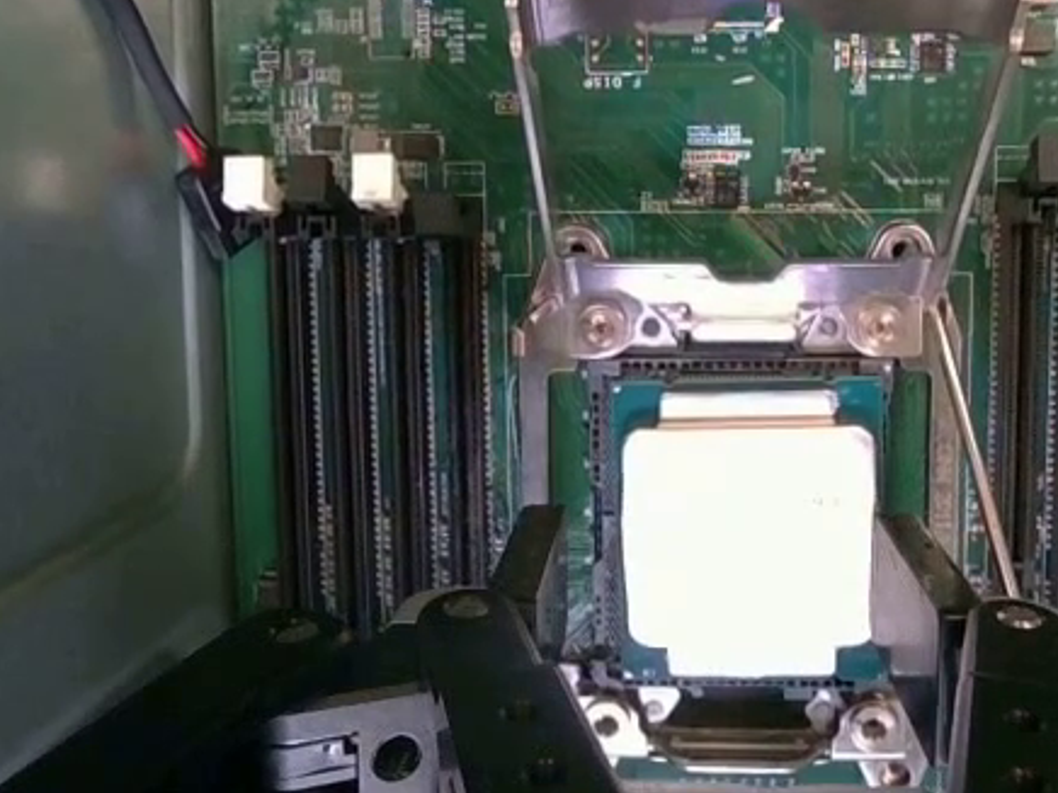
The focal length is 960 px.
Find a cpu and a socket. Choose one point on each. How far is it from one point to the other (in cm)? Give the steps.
Cpu: at (746, 546), depth: about 15.9 cm
Socket: at (607, 488), depth: about 16.3 cm
Offset across the image: about 2.5 cm
Depth offset = 16.3 - 15.9 = 0.4 cm
Distance = sqrt(offset across the image^2 + depth offset^2) = sqrt(2.5^2 + 0.4^2) = 2.5 cm
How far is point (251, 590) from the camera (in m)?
0.172
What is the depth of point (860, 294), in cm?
15.5
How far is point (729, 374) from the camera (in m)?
0.160
